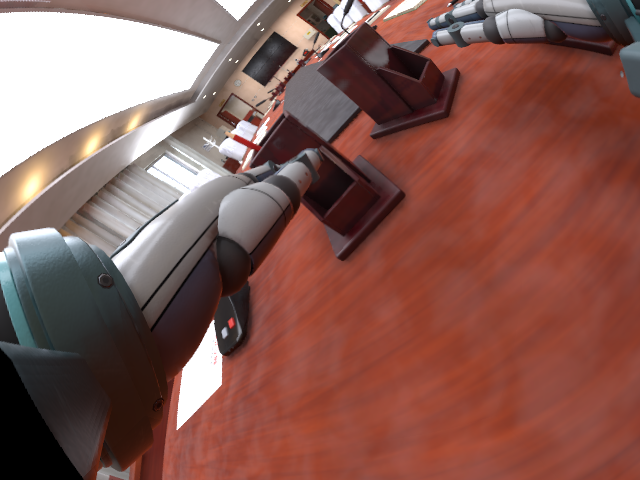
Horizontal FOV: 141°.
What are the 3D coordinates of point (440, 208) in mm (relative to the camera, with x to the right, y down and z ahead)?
(102, -27, 203)

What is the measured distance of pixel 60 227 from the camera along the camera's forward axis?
7.390ft

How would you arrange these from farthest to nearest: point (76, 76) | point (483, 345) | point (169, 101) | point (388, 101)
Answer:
point (169, 101) → point (76, 76) → point (388, 101) → point (483, 345)

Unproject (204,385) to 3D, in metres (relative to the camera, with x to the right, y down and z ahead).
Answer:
(-0.230, 0.289, 0.425)

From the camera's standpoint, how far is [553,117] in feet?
0.437

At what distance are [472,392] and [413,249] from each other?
12.4 cm

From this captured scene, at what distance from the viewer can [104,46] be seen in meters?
1.457

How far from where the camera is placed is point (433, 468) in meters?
0.100

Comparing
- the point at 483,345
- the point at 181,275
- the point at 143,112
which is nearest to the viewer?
the point at 181,275

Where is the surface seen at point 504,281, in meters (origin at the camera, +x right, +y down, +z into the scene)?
(0.114, 0.026, 0.131)

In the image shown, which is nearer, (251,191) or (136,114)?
(251,191)

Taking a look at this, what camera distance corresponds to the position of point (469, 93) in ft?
0.759

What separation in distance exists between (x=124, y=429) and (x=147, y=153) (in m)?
7.027

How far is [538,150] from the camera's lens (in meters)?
0.140

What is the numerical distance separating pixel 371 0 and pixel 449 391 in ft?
11.955

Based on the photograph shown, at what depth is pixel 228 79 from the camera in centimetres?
810.9

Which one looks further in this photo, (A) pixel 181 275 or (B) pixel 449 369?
(B) pixel 449 369

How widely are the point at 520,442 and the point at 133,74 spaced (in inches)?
171.38

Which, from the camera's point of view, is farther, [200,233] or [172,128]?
[172,128]

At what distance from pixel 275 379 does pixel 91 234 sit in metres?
4.129

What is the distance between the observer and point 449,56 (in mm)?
301

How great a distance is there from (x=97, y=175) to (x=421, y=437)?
450.2 centimetres

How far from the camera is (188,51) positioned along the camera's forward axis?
3.622m
